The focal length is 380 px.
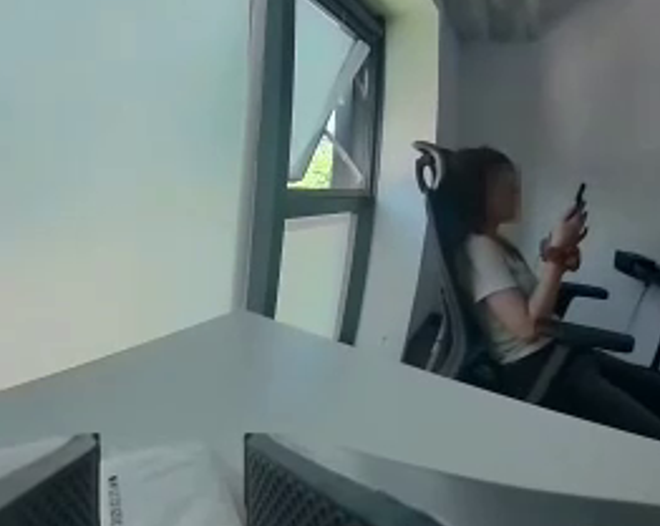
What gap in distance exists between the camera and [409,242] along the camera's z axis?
181.6cm

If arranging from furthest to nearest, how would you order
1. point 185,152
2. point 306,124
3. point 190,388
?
point 306,124 → point 185,152 → point 190,388

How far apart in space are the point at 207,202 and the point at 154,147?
0.243 m

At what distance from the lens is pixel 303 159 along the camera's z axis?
68.61 inches

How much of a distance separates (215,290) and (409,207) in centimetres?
103.7

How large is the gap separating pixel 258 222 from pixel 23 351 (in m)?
0.721

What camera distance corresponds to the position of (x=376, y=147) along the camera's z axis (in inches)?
70.89

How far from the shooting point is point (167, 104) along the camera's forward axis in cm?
79.4

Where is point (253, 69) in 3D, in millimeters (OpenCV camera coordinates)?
(-192, -564, 1025)

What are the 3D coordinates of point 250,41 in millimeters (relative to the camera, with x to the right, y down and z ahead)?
(-192, -648, 1009)

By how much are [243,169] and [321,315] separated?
92.7 cm

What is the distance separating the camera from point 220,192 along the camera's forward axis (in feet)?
3.401

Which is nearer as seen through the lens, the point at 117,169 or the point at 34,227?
the point at 34,227

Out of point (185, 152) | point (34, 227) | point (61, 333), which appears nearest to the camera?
point (34, 227)

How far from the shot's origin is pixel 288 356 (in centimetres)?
47.3

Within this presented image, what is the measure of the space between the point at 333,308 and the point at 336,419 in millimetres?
1595

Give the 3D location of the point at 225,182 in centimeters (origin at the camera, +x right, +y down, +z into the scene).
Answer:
(-28.7, -23.3, 104.7)

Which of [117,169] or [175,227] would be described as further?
[175,227]

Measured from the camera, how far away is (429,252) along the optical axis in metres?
1.909

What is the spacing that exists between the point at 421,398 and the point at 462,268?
2.383 ft

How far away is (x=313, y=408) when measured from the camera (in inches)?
14.47

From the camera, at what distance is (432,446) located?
342 mm

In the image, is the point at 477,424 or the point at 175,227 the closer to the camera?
the point at 477,424
